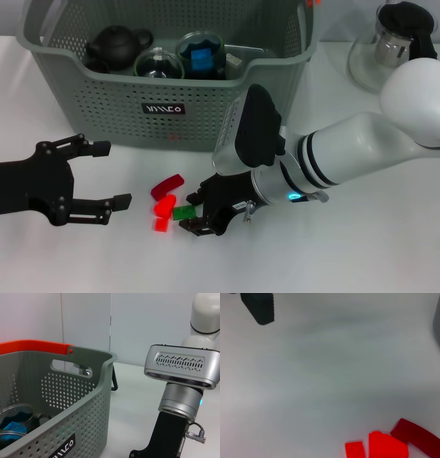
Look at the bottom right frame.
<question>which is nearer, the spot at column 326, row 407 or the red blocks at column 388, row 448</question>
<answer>The red blocks at column 388, row 448.</answer>
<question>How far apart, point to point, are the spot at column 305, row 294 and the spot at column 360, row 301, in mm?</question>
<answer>94 mm.</answer>
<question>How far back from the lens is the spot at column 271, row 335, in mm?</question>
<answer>332 mm.</answer>
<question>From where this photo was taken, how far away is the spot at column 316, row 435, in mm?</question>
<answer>227 mm.</answer>
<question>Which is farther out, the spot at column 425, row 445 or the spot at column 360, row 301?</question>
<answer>The spot at column 360, row 301.</answer>
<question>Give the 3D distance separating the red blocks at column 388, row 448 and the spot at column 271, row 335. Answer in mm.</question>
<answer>221 mm.</answer>
